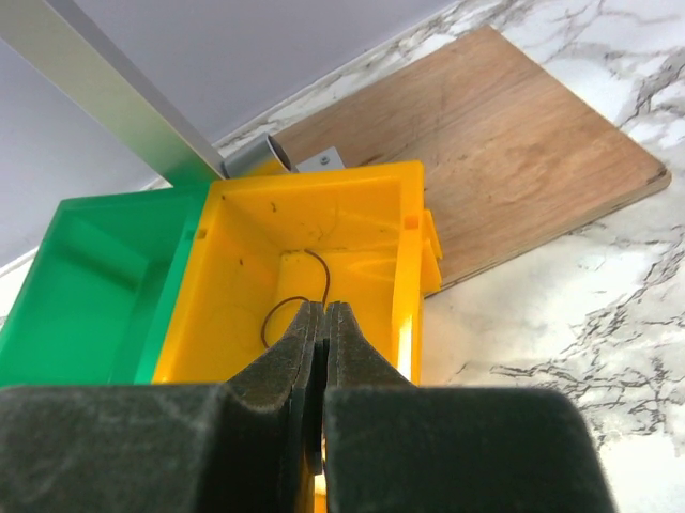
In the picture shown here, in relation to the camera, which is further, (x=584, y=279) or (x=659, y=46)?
(x=659, y=46)

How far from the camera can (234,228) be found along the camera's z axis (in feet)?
0.79

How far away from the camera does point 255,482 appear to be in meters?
0.05

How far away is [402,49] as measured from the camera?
0.42 metres

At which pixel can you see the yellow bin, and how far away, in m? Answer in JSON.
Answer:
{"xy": [408, 267], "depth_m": 0.179}

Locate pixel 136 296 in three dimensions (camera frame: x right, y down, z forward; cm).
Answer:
(-16.0, 2.9, 32.0)

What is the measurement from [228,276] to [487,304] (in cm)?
15.1

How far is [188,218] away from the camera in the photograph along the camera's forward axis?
0.23m

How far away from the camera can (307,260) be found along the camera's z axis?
0.28m

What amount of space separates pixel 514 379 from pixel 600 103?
215 mm

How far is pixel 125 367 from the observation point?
0.964 feet

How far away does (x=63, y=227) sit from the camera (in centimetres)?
27.2

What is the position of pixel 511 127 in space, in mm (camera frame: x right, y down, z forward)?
(119, -94, 300)

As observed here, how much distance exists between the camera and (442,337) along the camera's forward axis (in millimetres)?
248

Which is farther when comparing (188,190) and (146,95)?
(188,190)

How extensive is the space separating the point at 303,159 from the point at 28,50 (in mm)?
206

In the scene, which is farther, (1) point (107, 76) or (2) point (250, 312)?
(2) point (250, 312)

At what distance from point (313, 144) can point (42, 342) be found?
0.810 feet
